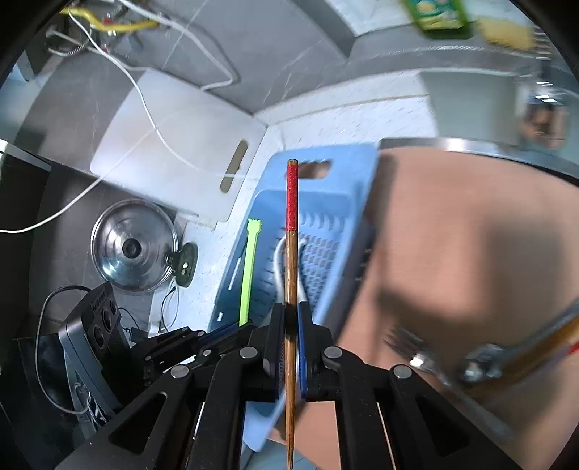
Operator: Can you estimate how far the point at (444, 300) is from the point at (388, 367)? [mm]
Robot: 84 millimetres
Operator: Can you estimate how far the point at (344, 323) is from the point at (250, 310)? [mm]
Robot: 174 millimetres
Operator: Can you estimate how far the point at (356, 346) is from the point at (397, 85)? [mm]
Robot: 379 millimetres
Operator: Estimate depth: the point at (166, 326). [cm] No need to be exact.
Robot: 63 centimetres
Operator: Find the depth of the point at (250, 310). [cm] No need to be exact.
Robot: 35 centimetres
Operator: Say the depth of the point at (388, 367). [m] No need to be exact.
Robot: 0.18 metres
